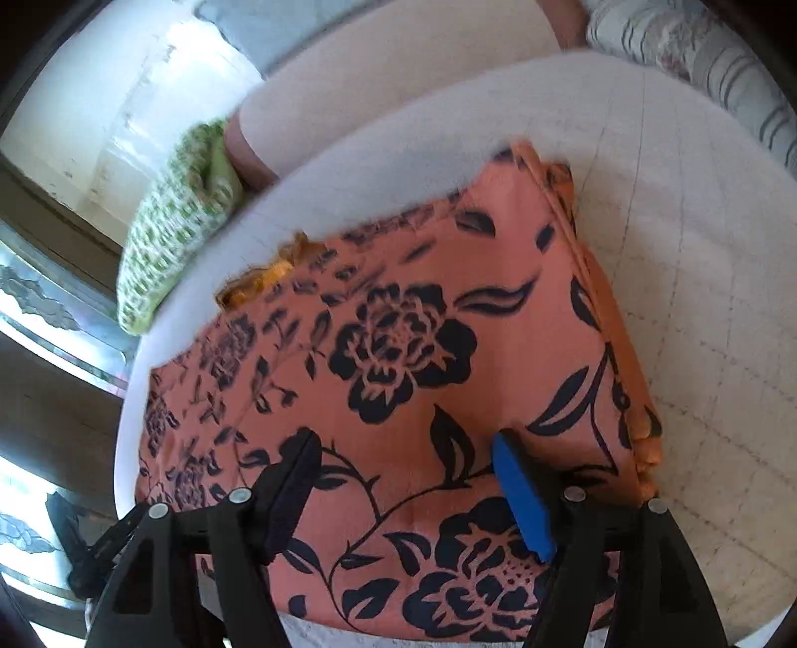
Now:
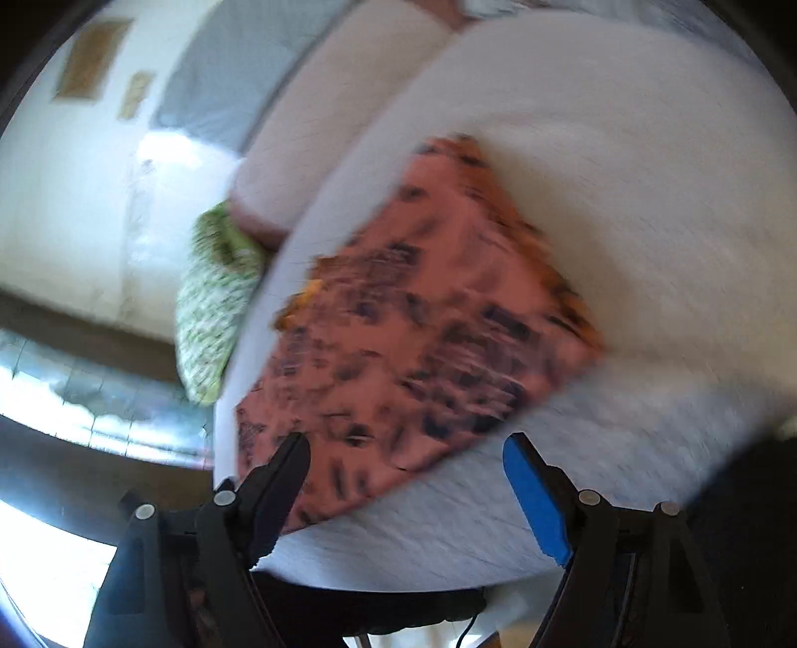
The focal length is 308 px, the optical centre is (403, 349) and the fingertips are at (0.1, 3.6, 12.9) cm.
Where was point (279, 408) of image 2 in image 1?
[196, 416]
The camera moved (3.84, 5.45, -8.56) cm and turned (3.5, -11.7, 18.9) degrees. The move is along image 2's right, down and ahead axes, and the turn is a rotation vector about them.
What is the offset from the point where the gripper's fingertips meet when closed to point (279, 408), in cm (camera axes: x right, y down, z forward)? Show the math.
Match in image 1: (196, 416)
Lens distortion: too large to triangulate
Depth by eye ≈ 32.8 cm
Right of the camera ≈ -14.2 cm
Down from the camera ≈ 6.7 cm
Offset = (right, down, depth) − fingertips = (-14.2, 6.7, 32.8) − (0.1, 3.6, 12.9) = (-14.3, 3.1, 19.9) cm
Would the fingertips close on that exact spot? no
